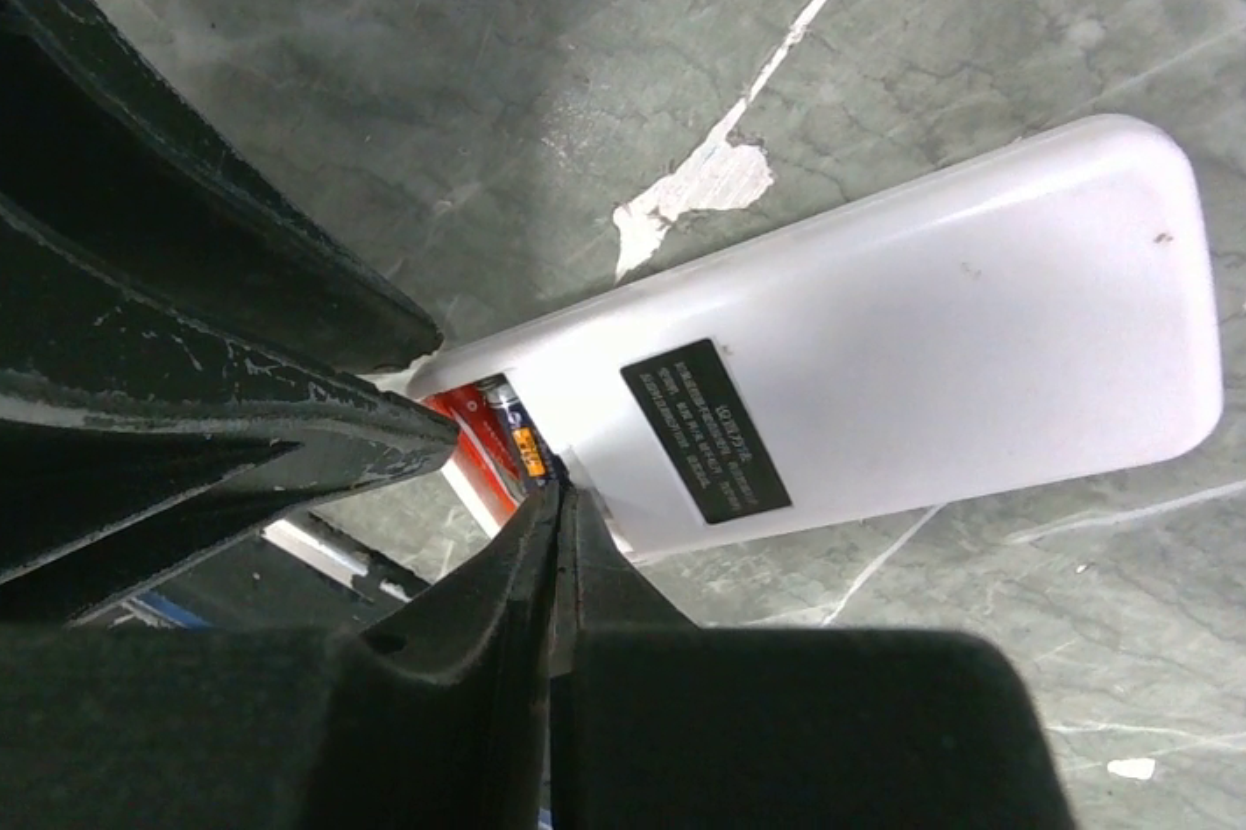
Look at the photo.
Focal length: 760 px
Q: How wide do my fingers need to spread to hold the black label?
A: 16 mm
